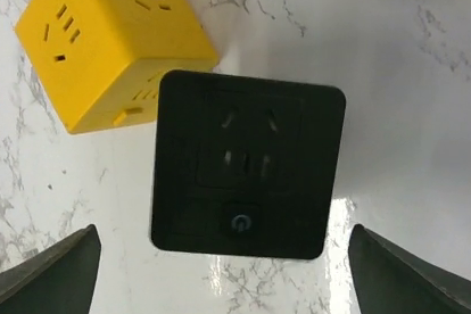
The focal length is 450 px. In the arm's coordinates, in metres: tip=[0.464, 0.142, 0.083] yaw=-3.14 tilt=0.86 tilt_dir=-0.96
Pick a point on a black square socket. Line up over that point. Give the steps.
Black square socket: at (248, 172)
Spot straight below the gripper: (223, 239)
Gap right in the image ~ 0.008 m
Gap up in the image ~ 0.023 m
Image right, in the arm's axes = (cos(yaw), sin(yaw)) = (cos(-3.14), sin(-3.14)) = (-1.000, -0.002)
Image up, in the arm's axes = (-sin(yaw), cos(yaw)) = (0.002, -1.000)
Move = gap right * image right + gap up * image up = 0.008 * (-1.000, -0.002) + 0.023 * (0.002, -1.000) = (-0.008, -0.023) m
New position = tip + move = (0.464, 0.142) + (-0.008, -0.023) = (0.456, 0.119) m
Length of the move = sqrt((-0.008)**2 + (-0.023)**2) = 0.024 m
Lined up before moving (within 0.02 m)? 0.024 >= 0.02, so no
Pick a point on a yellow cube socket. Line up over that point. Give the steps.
Yellow cube socket: at (112, 29)
Spot straight below the gripper: (223, 239)
Gap right in the image ~ -0.056 m
Gap up in the image ~ 0.072 m
Image right, in the arm's axes = (cos(yaw), sin(yaw)) = (cos(-3.14), sin(-3.14)) = (-1.000, -0.002)
Image up, in the arm's axes = (-sin(yaw), cos(yaw)) = (0.002, -1.000)
Move = gap right * image right + gap up * image up = -0.056 * (-1.000, -0.002) + 0.072 * (0.002, -1.000) = (0.056, -0.072) m
New position = tip + move = (0.464, 0.142) + (0.056, -0.072) = (0.520, 0.070) m
Length of the move = sqrt(0.056**2 + (-0.072)**2) = 0.091 m
Lined up before moving (within 0.02 m)? 0.091 >= 0.02, so no
